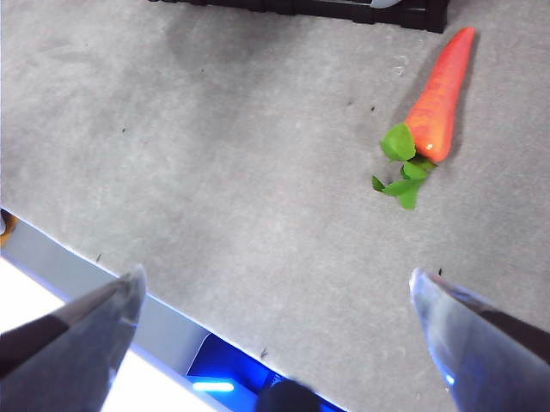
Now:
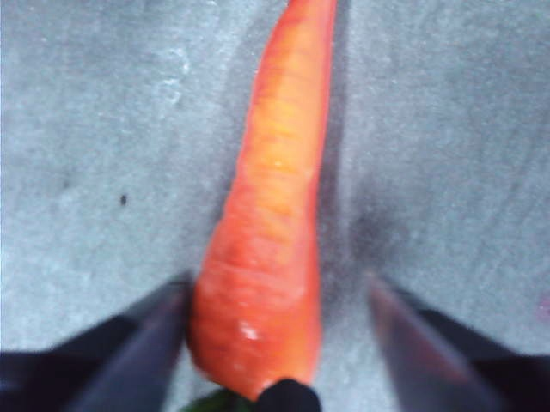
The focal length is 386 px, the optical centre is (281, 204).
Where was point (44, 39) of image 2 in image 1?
[349, 52]
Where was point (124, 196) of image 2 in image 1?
[373, 107]
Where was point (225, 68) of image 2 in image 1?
[423, 62]
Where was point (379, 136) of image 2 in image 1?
[487, 87]
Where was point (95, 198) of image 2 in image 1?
[361, 107]
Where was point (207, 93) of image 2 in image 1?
[414, 71]
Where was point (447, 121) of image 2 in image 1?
[518, 82]
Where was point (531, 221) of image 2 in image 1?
out of view
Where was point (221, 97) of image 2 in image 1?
[419, 72]
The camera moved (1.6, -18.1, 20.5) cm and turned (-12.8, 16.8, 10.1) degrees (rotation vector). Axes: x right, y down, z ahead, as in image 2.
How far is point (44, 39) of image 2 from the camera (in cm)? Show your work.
Match in image 1: (349, 52)
Lens distortion: small
With the camera's turn undone = (349, 52) rotated by (12.8, -16.8, -10.1) degrees = (197, -60)
Parallax in x = 197 - 44 = 153 px
Pixels from centre = 197 - 281 = -84 px
Depth = (focal length × move right - pixels from centre × move ahead) / parallax = (386 × 1.6 - (-84) × 20.5) / 153 = (617.6 - (-1722)) / 153 = 2339.6 / 153 = 15.3 cm
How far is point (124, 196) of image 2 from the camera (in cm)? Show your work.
Match in image 1: (373, 107)
Lens distortion: small
With the camera's turn undone = (373, 107) rotated by (12.8, -16.8, -10.1) degrees = (234, 5)
Parallax in y = 5 - 196 = -191 px
Pixels from centre = 5 - 204 = -199 px
Depth = (focal length × move down - pixels from centre × move ahead) / parallax = (386 × (-18.1) - (-199) × 20.5) / (-191) = (-6986.6 - (-4079.5)) / (-191) = -2907.1 / (-191) = 15.2 cm
